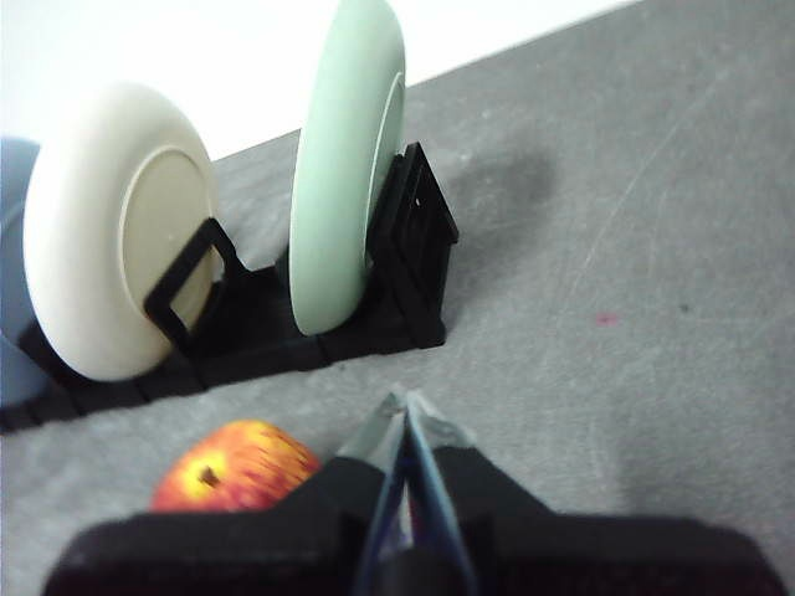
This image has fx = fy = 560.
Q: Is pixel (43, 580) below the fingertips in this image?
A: Yep.
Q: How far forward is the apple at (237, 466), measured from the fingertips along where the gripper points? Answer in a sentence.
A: The apple at (237, 466) lies ahead of the gripper tips, along the gripper axis, by 74 mm.
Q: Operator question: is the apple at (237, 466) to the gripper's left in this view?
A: yep
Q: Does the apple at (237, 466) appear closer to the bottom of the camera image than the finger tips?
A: Yep.
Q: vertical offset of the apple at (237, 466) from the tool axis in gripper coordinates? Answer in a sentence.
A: The TCP, moving up or down in gripper coordinates to center on the apple at (237, 466), needs to go 75 mm down.
